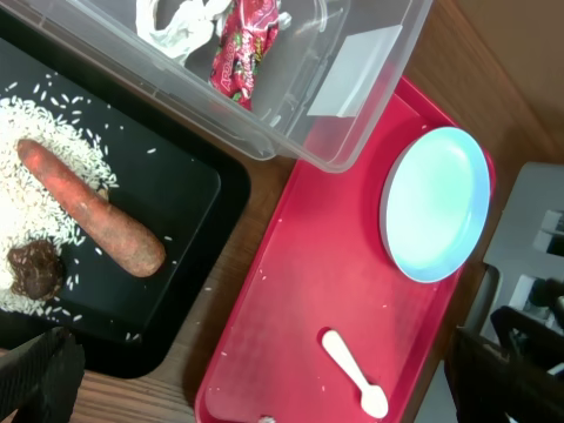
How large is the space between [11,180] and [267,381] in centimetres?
29.6

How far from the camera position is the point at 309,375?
42.0cm

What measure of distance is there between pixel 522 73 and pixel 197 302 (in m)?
0.50

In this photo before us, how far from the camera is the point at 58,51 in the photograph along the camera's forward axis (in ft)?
0.81

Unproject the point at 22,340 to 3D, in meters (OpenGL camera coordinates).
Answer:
(-0.190, -0.095, -0.268)

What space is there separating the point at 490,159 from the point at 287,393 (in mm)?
391

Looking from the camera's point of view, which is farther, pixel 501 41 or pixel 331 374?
pixel 501 41

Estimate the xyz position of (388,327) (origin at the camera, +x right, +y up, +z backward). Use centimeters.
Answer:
(13.0, -14.2, -47.4)

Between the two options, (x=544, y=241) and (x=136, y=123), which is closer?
(x=136, y=123)

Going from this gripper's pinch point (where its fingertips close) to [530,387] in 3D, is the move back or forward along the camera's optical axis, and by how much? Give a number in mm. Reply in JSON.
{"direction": "back", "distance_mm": 27}

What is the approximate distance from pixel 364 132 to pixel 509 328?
0.17m

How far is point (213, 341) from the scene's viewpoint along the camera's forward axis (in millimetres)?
354

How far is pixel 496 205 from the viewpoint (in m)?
0.55

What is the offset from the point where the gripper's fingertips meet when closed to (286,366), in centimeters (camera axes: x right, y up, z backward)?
(1.0, -12.9, -30.7)

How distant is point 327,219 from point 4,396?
1.138 feet

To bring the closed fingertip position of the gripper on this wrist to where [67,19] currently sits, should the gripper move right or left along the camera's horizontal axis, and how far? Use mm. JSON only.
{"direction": "left", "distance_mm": 121}

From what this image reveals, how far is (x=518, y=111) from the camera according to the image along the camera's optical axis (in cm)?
54.3

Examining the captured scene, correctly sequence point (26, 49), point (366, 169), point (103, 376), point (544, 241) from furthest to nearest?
1. point (544, 241)
2. point (366, 169)
3. point (103, 376)
4. point (26, 49)

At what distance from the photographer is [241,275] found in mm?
359

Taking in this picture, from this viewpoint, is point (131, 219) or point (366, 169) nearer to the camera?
point (131, 219)

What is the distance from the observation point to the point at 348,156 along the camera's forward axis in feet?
0.88

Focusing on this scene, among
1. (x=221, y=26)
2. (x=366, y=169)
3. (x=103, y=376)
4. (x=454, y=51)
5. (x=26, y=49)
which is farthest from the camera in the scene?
(x=454, y=51)

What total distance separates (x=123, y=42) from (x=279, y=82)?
6.64 inches

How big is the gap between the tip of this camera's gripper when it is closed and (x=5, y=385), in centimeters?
5.3

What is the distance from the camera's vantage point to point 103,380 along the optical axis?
0.31m

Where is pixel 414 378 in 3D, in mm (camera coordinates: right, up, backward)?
(171, -217, -500)

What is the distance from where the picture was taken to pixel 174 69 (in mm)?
202
